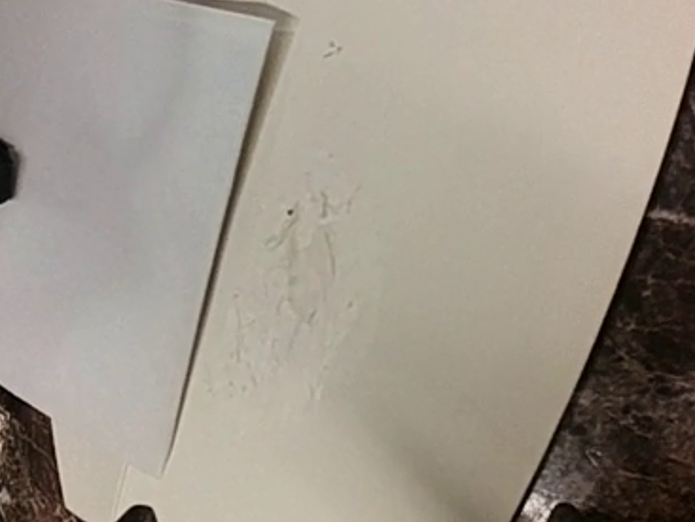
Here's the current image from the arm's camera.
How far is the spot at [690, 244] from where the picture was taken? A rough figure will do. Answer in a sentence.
The camera sees the spot at [690, 244] at a depth of 10 cm.
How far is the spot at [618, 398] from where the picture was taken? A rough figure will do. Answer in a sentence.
The camera sees the spot at [618, 398] at a depth of 10 cm.
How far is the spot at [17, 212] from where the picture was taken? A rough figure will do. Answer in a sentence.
The camera sees the spot at [17, 212] at a depth of 18 cm.
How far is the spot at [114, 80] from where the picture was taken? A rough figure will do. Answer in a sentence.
The camera sees the spot at [114, 80] at a depth of 16 cm.
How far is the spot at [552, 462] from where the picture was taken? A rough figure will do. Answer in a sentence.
The camera sees the spot at [552, 462] at a depth of 11 cm.
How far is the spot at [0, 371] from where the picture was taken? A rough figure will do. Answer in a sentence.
The camera sees the spot at [0, 371] at a depth of 20 cm.
